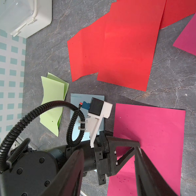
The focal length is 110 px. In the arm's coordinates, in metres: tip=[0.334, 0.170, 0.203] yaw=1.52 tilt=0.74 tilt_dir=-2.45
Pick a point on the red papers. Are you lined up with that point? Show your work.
Red papers: pixel (122, 51)
Where the gripper would land, going straight down: (151, 124)
Error right in the picture ≈ -0.070 m
Error up in the picture ≈ 0.173 m
Picture right, in the arm's axes = (cos(yaw), sin(yaw)) = (cos(1.52), sin(1.52)) = (0.051, 0.999)
Picture up, in the arm's axes = (-sin(yaw), cos(yaw)) = (-0.999, 0.051)
Move = error right × picture right + error up × picture up = -0.070 × (0.051, 0.999) + 0.173 × (-0.999, 0.051) = (-0.176, -0.061) m
New position = tip + move = (0.334, 0.170) + (-0.176, -0.061) = (0.158, 0.109) m
Length of the move = √((-0.176)² + (-0.061)²) = 0.186 m
Lined up (within 0.02 m)? 0.186 ≥ 0.02, so no
